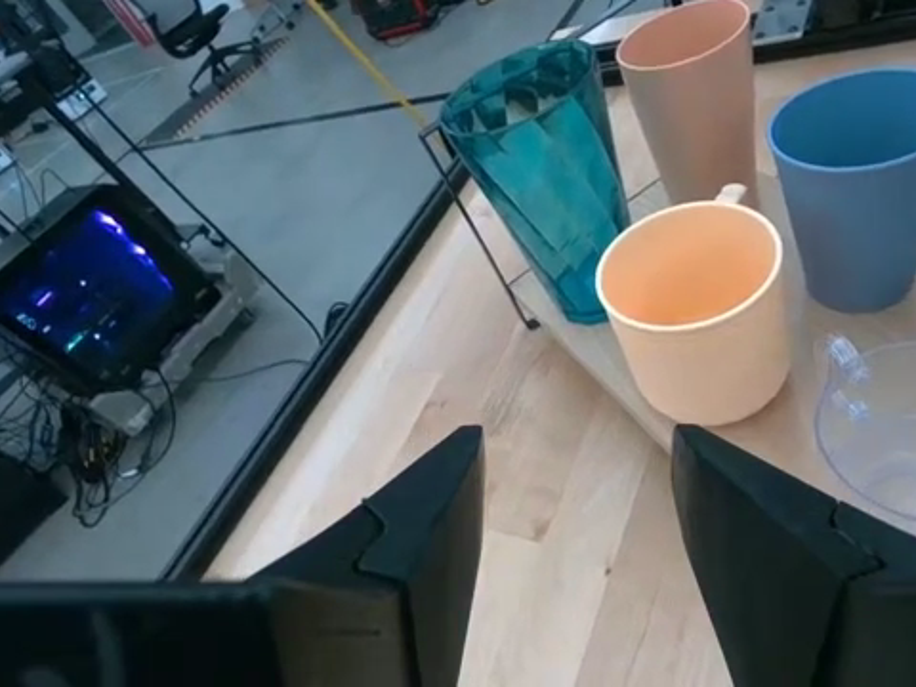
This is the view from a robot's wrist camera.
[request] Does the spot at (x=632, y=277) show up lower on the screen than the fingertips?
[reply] No.
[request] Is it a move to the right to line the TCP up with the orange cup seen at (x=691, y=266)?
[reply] Yes
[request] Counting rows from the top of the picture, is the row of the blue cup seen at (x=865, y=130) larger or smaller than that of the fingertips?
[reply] The row number is smaller for the blue cup seen at (x=865, y=130).
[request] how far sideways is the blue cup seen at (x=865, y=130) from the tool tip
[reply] Around 164 mm right.
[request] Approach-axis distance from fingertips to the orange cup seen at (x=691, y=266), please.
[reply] The orange cup seen at (x=691, y=266) is 224 mm ahead.
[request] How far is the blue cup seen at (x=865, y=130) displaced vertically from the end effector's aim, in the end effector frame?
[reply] The blue cup seen at (x=865, y=130) is 54 mm up.
